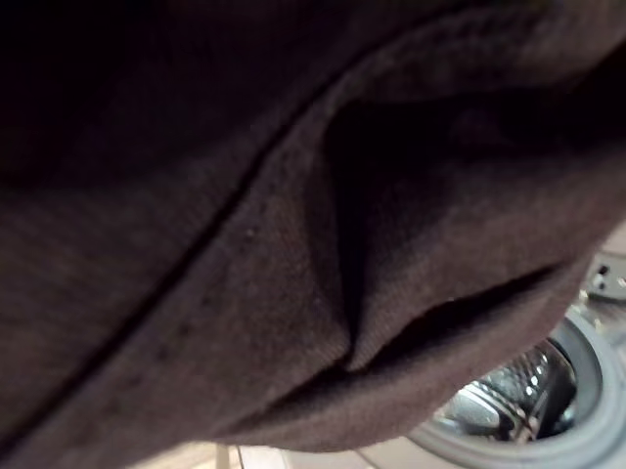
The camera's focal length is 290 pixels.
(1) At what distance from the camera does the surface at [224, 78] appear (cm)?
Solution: About 5.3 centimeters.
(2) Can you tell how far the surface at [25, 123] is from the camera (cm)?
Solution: Roughly 5.4 centimeters from the viewpoint.
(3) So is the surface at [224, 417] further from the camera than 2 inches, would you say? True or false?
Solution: True
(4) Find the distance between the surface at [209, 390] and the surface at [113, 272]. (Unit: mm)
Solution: I get 36 millimeters.
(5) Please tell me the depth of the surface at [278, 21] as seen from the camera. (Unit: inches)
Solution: Roughly 2.0 inches.
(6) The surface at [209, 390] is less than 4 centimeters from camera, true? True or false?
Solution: False
